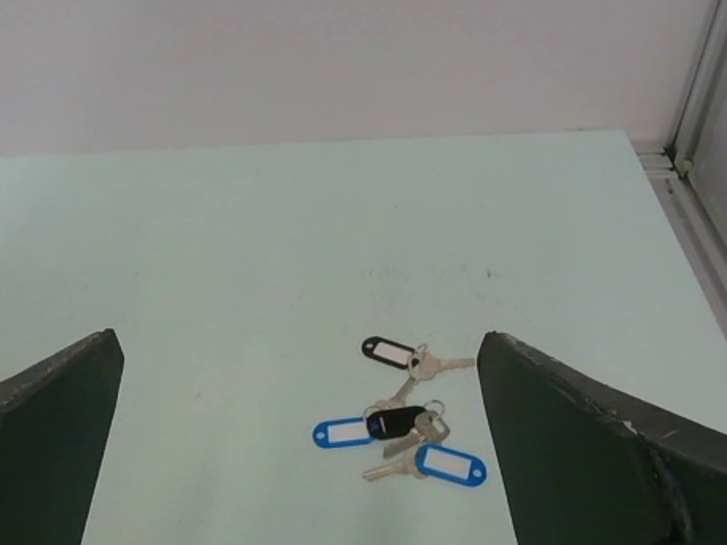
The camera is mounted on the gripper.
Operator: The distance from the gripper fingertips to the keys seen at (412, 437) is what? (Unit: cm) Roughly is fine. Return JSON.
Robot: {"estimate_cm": 33}
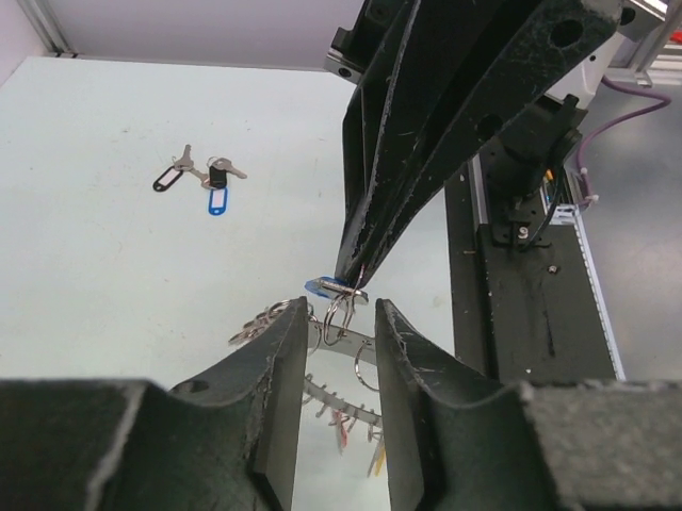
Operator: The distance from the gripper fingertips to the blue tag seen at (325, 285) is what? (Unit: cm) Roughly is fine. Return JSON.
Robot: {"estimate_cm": 3}
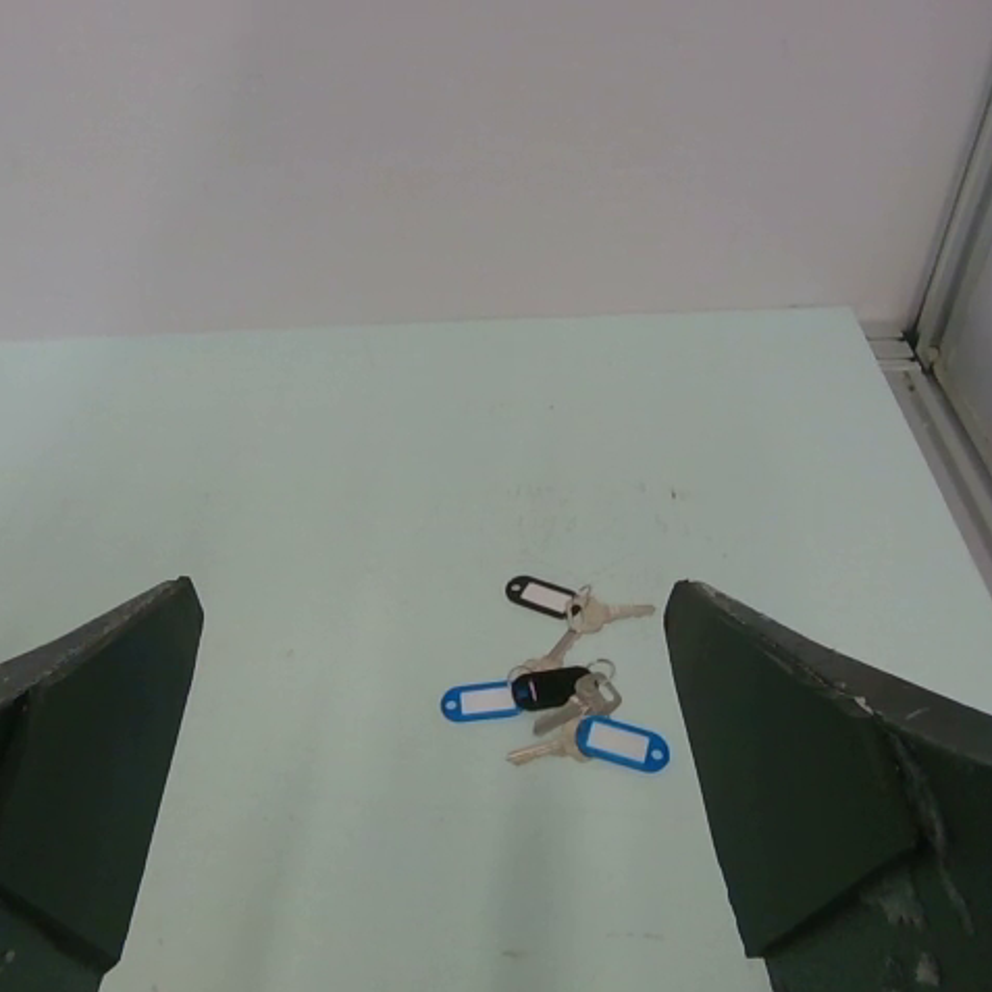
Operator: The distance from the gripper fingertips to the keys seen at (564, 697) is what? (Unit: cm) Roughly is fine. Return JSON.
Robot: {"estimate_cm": 32}
